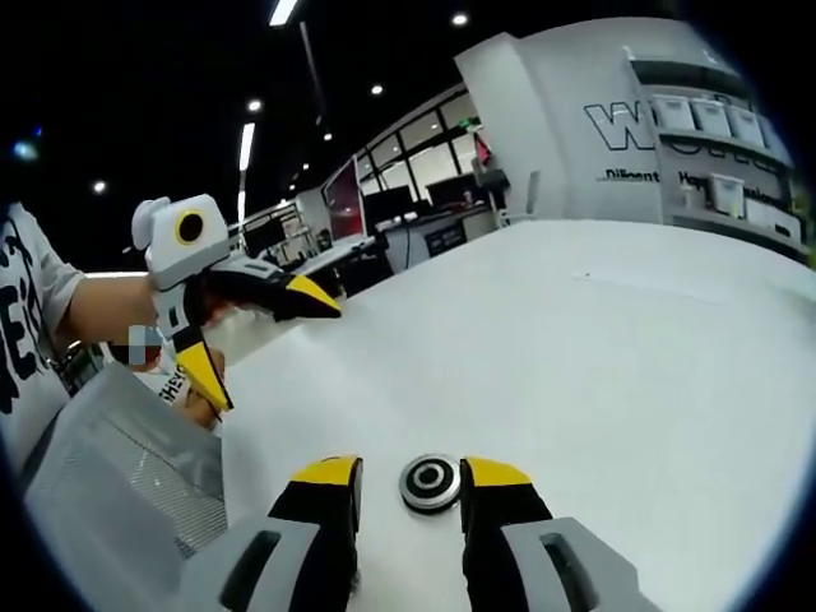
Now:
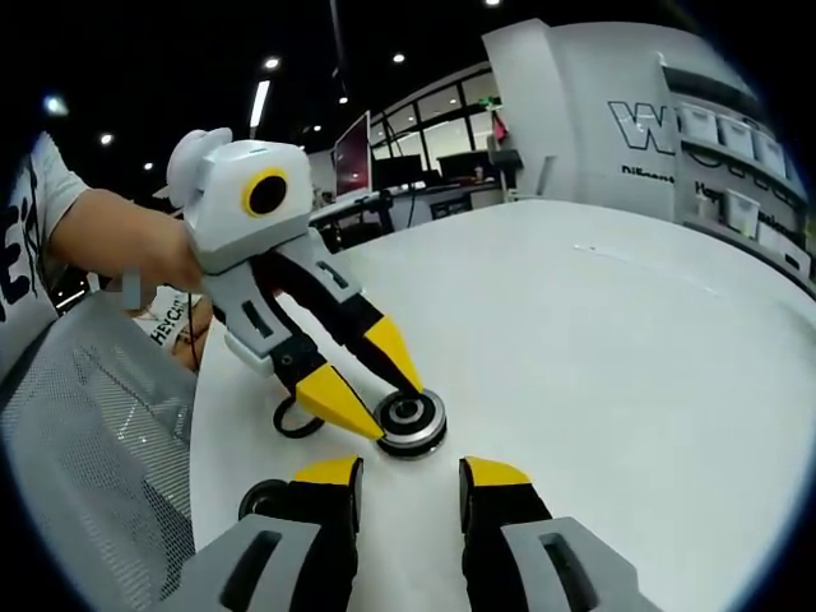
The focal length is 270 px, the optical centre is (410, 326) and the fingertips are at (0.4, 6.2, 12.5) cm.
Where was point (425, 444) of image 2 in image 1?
[445, 504]
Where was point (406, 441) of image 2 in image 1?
[429, 503]
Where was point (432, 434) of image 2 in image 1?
[452, 496]
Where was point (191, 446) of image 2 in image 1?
[224, 497]
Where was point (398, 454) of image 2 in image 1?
[421, 512]
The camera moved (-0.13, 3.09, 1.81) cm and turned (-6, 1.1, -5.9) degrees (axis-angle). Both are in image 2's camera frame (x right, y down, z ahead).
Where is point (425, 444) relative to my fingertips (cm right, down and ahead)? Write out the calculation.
Same point in image 1: (445, 504)
Lens distortion: too large to triangulate
Depth ≈ 13.3 cm
Right of the camera ≈ 0.8 cm
Down from the camera ≈ 6.3 cm
Offset = (right, down, depth) - fingertips = (0.8, 6.3, 13.3) - (0.4, 6.2, 12.5) = (0.4, 0.1, 0.8) cm
Would the fingertips close on that exact spot? maybe
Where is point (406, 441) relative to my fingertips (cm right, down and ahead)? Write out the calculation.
Same point in image 1: (429, 503)
Lens distortion: too large to triangulate
Depth ≈ 13.3 cm
Right of the camera ≈ -0.2 cm
Down from the camera ≈ 6.1 cm
Offset = (right, down, depth) - fingertips = (-0.2, 6.1, 13.3) - (0.4, 6.2, 12.5) = (-0.6, -0.1, 0.8) cm
Would the fingertips close on that exact spot? maybe
